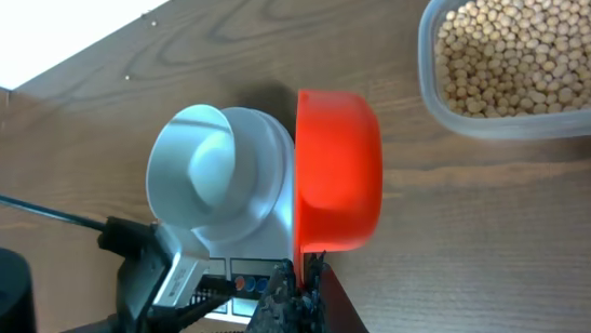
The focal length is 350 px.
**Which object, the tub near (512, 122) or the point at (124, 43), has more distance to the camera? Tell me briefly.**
The point at (124, 43), I'd say.

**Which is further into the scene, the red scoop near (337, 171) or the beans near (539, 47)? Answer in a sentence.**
The beans sit farther back.

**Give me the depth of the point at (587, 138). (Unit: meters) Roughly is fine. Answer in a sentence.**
Its depth is about 0.24 m.

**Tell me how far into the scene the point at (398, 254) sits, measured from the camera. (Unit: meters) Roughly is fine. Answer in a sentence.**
I'd say 0.29 m.

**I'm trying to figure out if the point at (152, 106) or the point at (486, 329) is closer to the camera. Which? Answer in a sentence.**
The point at (486, 329) is closer to the camera.

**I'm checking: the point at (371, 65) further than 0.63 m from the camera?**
no

